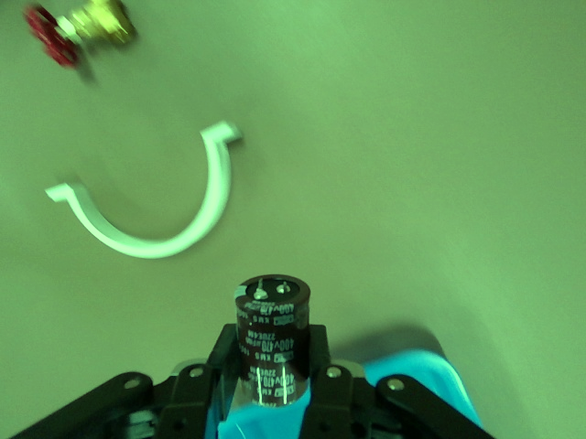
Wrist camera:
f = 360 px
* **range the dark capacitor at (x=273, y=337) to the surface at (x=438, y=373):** 10 inches
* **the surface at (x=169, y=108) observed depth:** 13 inches
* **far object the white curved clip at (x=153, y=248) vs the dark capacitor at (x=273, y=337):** the white curved clip
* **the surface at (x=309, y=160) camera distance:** 13 inches
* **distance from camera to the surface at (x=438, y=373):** 13 inches
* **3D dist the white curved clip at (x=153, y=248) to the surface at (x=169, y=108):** 5 inches
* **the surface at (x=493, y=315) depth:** 13 inches
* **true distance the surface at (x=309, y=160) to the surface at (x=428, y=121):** 4 inches
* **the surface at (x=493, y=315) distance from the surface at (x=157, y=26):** 16 inches
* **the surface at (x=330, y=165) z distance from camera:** 13 inches
